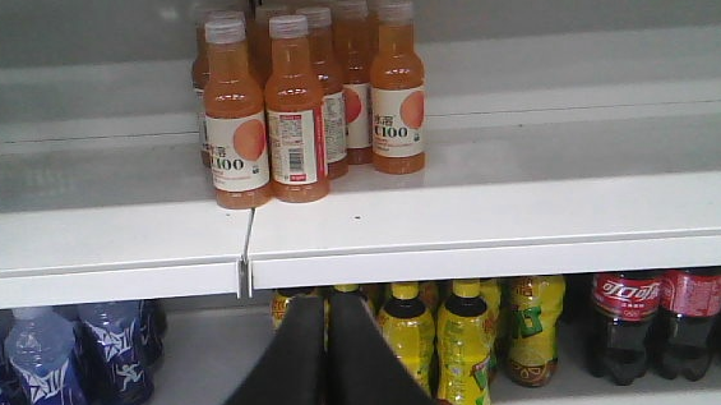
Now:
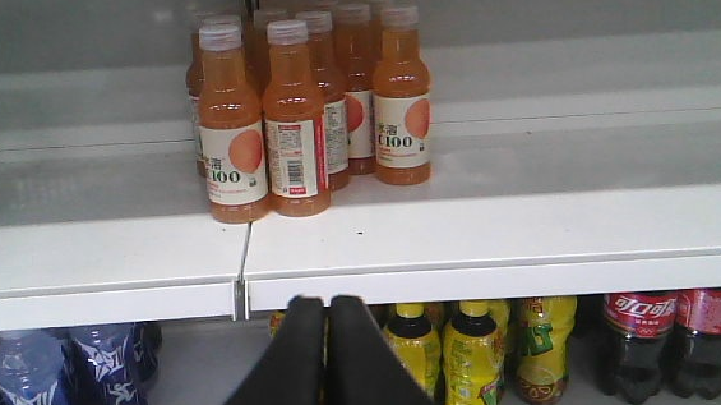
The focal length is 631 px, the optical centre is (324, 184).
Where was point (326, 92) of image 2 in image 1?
[325, 84]
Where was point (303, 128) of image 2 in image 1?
[303, 118]
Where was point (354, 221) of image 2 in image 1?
[352, 207]
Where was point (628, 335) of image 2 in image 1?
[615, 318]
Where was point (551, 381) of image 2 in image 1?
[542, 362]
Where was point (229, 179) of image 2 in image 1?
[232, 166]
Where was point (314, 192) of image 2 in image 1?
[314, 179]
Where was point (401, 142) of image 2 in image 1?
[397, 132]
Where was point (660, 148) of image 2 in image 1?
[646, 139]
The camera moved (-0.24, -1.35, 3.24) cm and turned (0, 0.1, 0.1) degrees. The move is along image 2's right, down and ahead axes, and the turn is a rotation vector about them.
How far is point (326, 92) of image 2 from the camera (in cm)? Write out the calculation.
Same point in image 1: (325, 84)
Lens distortion: small
With the camera's turn undone = (325, 84) rotated by (0, -0.1, -0.1) degrees = (324, 84)
Parallax in y = 84 - 92 = -8 px, too small to triangulate
Depth by eye: about 67.1 cm
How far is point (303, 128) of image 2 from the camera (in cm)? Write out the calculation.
Same point in image 1: (303, 118)
Lens distortion: small
With the camera's turn undone = (303, 118) rotated by (0, -0.1, -0.1) degrees = (302, 118)
Parallax in y = 118 - 128 = -10 px
Pixels from centre = 118 - 184 = -66 px
Depth = (focal length * move down - pixels from centre * move ahead) / parallax = (631 * (-1.35) - (-66) * 3.24) / (-10) = (-851.85 - (-213.84)) / (-10) = -638.01 / (-10) = 63.8 cm
